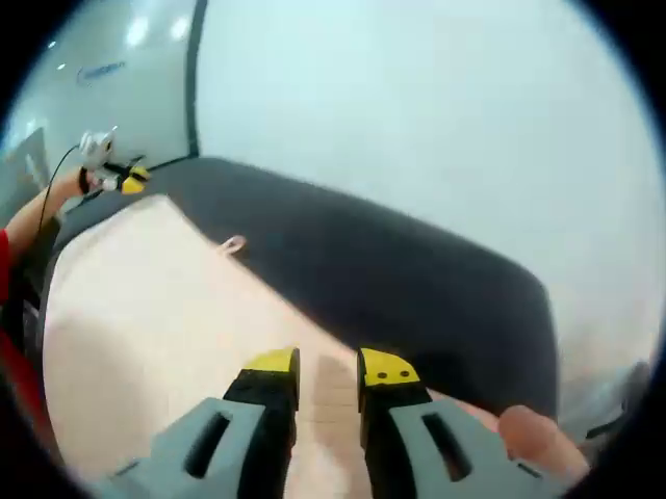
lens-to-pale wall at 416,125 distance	30.8cm.
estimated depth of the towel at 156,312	16.1cm.
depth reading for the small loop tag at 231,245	26.5cm.
